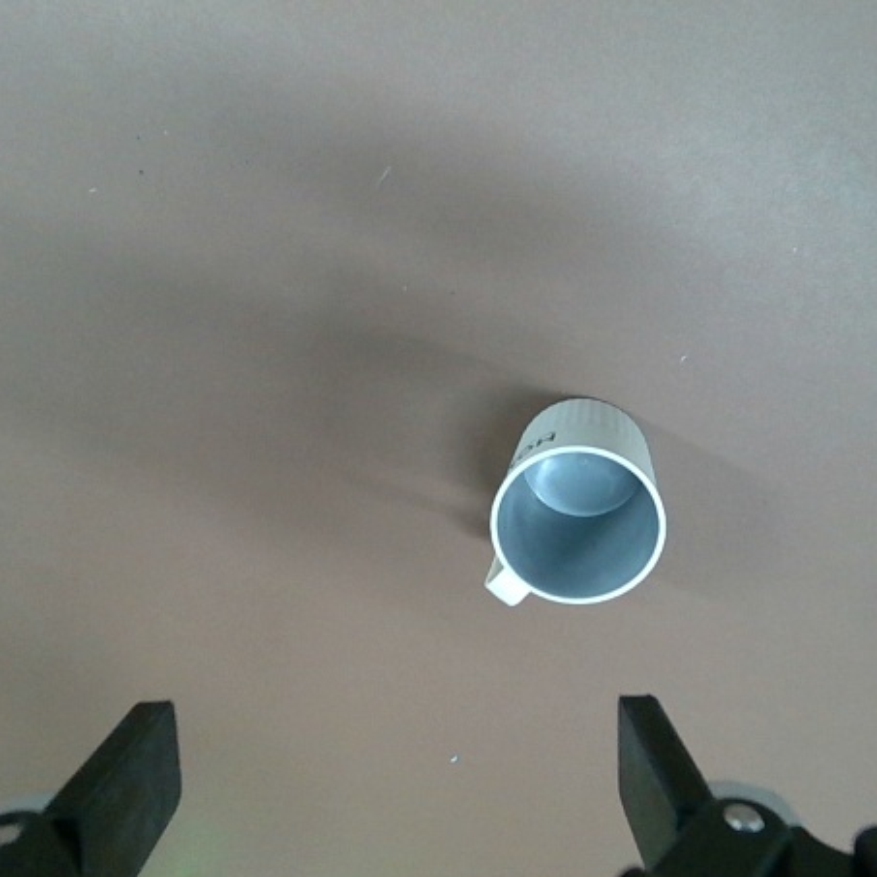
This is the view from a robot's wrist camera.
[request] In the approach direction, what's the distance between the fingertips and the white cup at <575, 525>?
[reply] 0.280 m
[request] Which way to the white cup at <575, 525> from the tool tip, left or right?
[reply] Right
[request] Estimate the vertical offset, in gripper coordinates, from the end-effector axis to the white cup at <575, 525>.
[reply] 0.026 m down
